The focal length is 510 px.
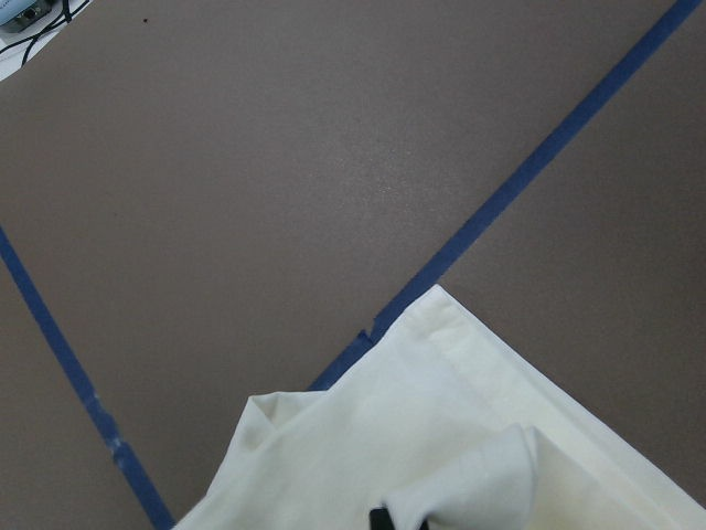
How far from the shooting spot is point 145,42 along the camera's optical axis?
396mm

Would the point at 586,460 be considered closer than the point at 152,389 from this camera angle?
Yes

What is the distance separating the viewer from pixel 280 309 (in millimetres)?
266

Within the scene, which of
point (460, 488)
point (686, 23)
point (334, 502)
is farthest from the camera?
point (686, 23)

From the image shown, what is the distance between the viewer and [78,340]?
300 mm

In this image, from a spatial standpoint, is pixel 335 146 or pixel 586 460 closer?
pixel 586 460

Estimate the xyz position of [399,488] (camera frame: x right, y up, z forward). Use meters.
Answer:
(0.019, -0.093, 0.212)

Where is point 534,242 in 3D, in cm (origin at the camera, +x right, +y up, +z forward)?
(8.4, 1.0, 23.8)

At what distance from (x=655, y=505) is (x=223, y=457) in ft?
0.591

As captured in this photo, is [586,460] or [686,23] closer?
[586,460]

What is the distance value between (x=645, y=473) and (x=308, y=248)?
180mm

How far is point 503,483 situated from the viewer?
16.4cm

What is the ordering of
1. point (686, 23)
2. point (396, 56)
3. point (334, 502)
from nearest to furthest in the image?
point (334, 502) < point (686, 23) < point (396, 56)

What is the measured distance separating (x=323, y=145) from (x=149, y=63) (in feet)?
0.585

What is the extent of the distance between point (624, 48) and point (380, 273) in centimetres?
17.3

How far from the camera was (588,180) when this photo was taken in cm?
24.2

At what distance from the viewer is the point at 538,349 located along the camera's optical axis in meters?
0.219

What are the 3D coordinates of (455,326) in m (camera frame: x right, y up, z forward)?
(0.045, -0.028, 0.230)

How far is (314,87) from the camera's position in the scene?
0.321 m

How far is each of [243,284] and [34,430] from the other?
5.67 inches

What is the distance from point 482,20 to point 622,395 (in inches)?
8.69

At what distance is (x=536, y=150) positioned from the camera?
10.09 inches

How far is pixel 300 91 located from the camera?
12.74 inches
